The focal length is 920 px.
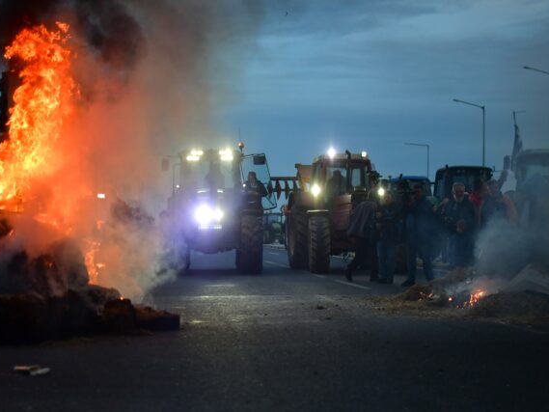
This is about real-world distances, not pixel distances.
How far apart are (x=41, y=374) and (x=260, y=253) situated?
49.1 feet

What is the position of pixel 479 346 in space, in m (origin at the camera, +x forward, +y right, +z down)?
(9.70, 2.15, 1.48)

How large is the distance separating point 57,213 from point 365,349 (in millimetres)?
4835

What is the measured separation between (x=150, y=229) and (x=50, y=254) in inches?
406

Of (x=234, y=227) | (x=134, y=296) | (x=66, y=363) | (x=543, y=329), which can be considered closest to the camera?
(x=66, y=363)

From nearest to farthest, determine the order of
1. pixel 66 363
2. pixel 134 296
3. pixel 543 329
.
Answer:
pixel 66 363 → pixel 543 329 → pixel 134 296

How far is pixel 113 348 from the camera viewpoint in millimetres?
9641

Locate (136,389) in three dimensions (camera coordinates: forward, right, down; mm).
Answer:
(7341, -1094, 1454)

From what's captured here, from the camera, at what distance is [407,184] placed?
20.2 meters

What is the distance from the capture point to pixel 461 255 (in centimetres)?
1780

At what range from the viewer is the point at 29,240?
1079cm

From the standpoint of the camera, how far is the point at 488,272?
14.6m

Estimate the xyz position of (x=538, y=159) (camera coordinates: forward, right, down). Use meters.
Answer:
(29.13, 8.34, -1.46)

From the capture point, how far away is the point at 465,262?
1781cm

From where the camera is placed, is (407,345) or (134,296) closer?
(407,345)

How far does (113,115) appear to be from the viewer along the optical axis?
52.6 ft

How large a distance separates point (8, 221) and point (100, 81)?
4.41m

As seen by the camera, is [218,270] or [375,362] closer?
[375,362]

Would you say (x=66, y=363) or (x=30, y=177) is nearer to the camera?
(x=66, y=363)

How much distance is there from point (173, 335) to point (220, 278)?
1073 centimetres

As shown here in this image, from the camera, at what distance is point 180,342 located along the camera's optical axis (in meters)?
10.1

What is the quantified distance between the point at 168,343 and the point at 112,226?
250 inches

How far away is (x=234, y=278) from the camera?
69.9 ft
